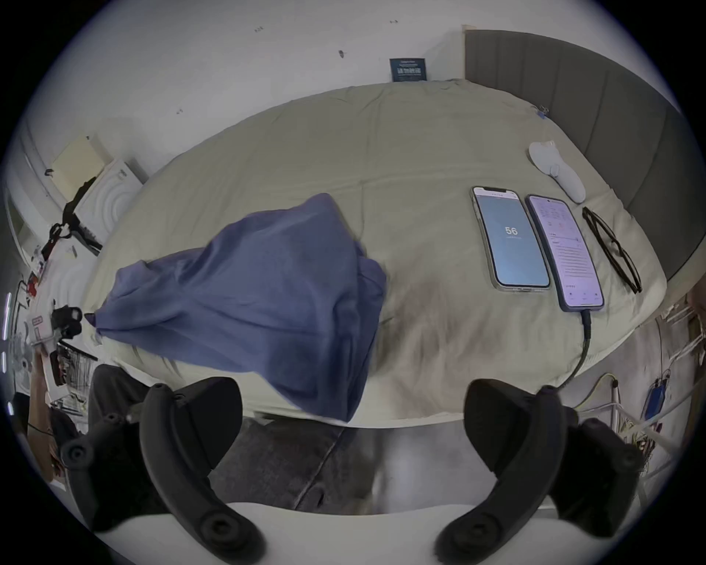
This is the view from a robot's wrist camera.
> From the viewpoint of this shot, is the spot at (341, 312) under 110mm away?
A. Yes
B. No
B. No
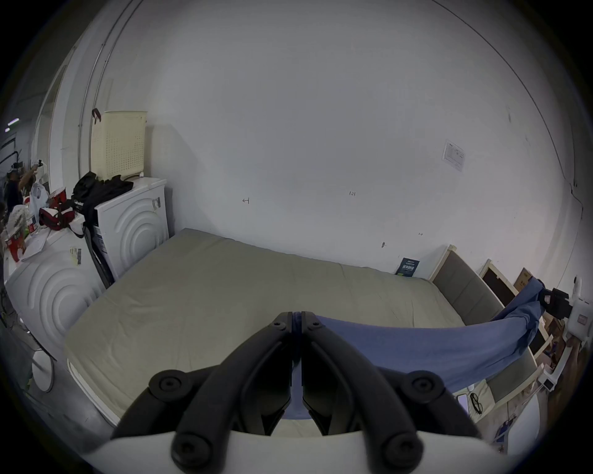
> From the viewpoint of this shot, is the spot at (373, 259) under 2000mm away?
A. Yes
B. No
A. Yes
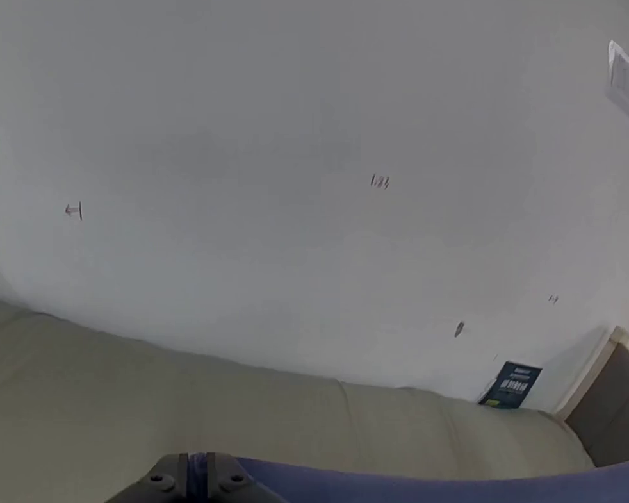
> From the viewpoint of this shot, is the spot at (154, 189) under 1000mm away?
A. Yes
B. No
A. Yes
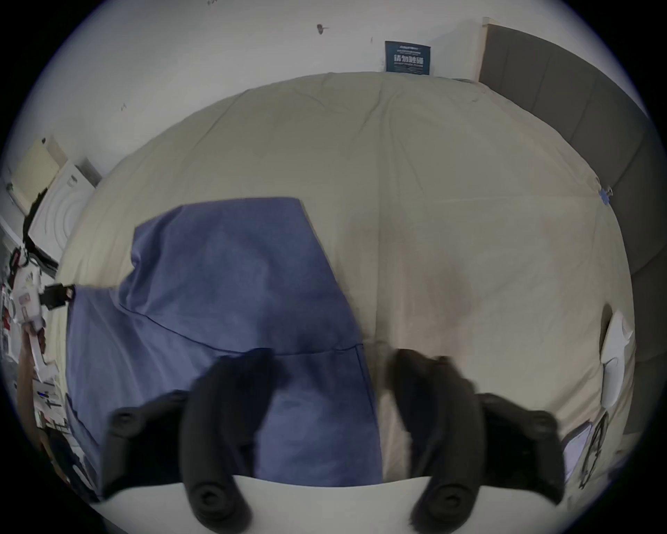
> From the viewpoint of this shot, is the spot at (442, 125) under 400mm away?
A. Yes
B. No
A. Yes
